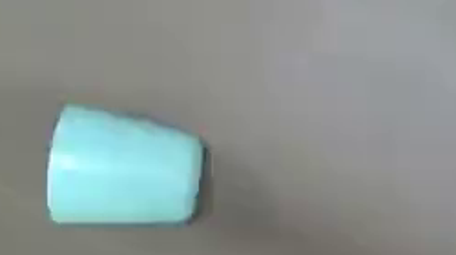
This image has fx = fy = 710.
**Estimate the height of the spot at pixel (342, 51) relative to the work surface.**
0.0 cm

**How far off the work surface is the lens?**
47.3 cm

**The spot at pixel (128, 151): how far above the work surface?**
5.5 cm

